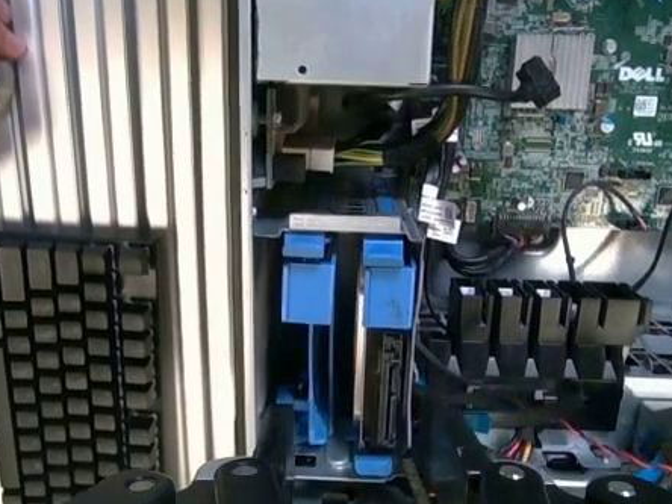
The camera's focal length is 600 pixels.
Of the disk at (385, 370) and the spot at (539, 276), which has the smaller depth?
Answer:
disk at (385, 370)
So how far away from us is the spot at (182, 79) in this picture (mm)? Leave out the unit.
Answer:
380
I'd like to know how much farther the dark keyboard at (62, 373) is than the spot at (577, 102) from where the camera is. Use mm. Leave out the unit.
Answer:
56
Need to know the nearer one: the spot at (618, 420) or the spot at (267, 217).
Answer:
spot at (267, 217)
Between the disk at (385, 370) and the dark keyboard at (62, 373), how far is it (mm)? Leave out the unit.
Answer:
257
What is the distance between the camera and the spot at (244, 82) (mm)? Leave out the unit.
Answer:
212
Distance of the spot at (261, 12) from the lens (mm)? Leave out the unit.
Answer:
209
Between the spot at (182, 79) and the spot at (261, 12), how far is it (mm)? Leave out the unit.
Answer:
187
